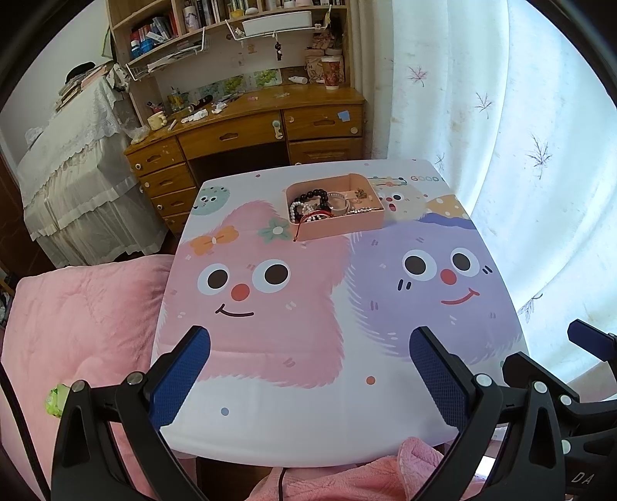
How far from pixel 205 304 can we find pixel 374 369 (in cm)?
29.7

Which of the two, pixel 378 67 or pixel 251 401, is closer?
pixel 251 401

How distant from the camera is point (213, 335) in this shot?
35.3 cm

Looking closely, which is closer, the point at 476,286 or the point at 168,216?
the point at 476,286

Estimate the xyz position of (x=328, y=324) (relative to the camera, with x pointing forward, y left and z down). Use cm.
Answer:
(34.7, -3.2, 9.5)

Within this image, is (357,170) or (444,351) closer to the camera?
(444,351)

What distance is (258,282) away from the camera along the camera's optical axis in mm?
404

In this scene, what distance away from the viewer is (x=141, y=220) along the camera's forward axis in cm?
114.3

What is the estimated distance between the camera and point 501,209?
323 millimetres

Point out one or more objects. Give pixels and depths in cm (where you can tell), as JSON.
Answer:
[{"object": "wooden desk", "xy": [247, 127], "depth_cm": 86.8}, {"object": "red cord", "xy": [309, 220]}, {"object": "small table", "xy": [309, 424], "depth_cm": 26.4}, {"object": "pink quilt", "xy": [77, 316]}, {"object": "pink tray", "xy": [339, 227], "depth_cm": 43.3}]

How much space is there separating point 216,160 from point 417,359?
135.5 cm

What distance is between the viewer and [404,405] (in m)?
0.26

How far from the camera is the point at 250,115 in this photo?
0.82 meters

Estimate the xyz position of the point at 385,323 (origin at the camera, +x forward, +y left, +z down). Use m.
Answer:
(0.338, -0.117, 0.093)

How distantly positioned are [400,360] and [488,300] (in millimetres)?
204

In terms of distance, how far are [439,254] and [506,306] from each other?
17.2 centimetres

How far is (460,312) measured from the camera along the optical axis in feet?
1.08

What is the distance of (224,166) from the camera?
120.4 cm
